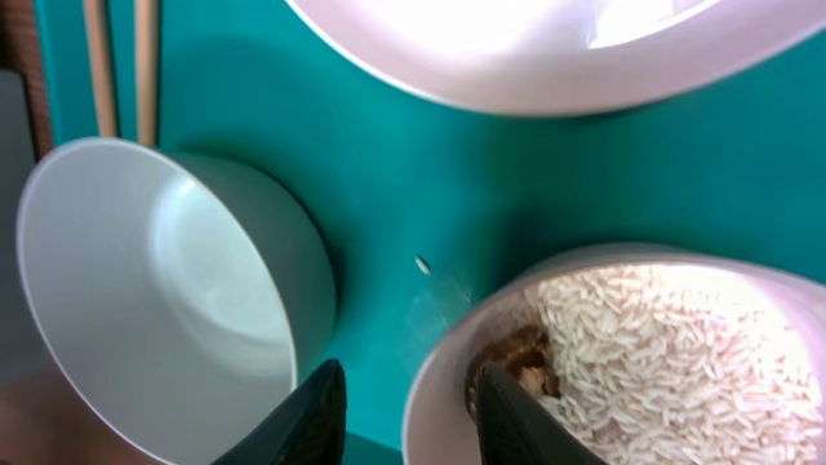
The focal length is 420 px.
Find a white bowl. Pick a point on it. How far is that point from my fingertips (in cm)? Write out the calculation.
Where the fingertips would meet: at (408, 384), depth ≈ 9.5 cm
White bowl: at (176, 273), depth ≈ 18.8 cm
Ahead = object depth − fingertip depth = 18.8 − 9.5 = 9.3 cm
Right of the fingertips ≈ -10.5 cm
Down from the fingertips ≈ -1.6 cm
Straight-line distance = √(ahead² + right² + down²) = √(9.3² + (-10.5)² + (-1.6)²) = 14.1 cm
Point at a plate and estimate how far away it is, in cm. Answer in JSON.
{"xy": [525, 57], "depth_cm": 11.7}
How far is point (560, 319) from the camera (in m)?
0.128
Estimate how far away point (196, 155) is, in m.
0.160
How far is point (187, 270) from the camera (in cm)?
18.5
